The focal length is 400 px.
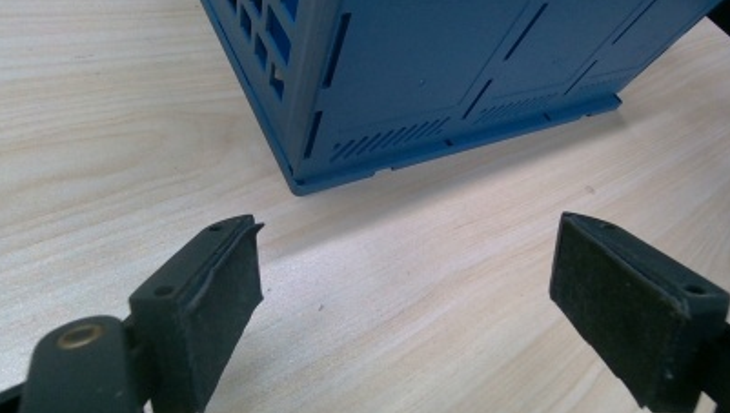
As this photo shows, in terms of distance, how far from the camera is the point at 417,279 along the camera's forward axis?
16.2 centimetres

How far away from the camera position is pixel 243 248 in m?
0.085

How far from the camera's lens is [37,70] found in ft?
0.514

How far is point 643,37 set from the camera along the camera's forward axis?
21.1cm

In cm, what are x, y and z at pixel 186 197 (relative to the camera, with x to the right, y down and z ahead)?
(-6.8, -0.3, 14.9)

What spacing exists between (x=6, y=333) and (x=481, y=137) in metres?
0.205

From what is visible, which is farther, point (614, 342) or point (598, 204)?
point (598, 204)

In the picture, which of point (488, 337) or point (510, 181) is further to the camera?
point (510, 181)

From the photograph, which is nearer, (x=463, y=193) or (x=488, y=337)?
(x=488, y=337)

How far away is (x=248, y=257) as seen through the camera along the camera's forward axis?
0.290 feet

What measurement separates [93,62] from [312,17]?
4.63 inches

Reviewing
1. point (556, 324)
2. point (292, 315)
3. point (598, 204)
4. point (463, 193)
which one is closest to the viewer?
point (292, 315)

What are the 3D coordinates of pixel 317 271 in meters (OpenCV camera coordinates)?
(-0.018, 0.025, 0.150)

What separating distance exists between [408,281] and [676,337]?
0.104 meters

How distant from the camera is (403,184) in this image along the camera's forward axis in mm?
185

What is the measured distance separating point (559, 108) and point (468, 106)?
98 mm

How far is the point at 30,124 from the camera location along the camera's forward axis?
0.475 ft

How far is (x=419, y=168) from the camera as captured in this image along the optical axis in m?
0.194

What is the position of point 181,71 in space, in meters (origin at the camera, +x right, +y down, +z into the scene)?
(-0.084, -0.061, 0.179)

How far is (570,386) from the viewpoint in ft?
0.520

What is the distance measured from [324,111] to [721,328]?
11.1 centimetres

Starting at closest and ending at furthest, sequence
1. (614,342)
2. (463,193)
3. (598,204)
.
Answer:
(614,342) → (463,193) → (598,204)

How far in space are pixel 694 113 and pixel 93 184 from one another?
415 mm
